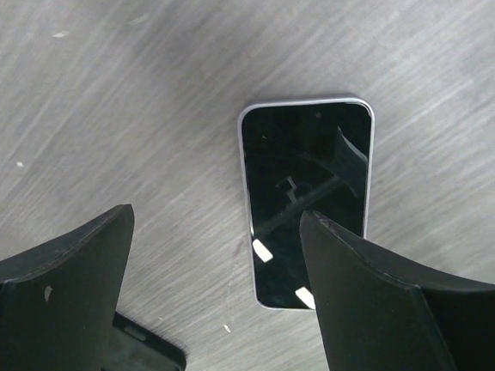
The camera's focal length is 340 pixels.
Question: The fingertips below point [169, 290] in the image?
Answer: no

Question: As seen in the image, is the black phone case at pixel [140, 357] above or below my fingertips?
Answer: below

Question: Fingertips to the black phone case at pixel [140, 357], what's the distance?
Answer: 20.5 cm

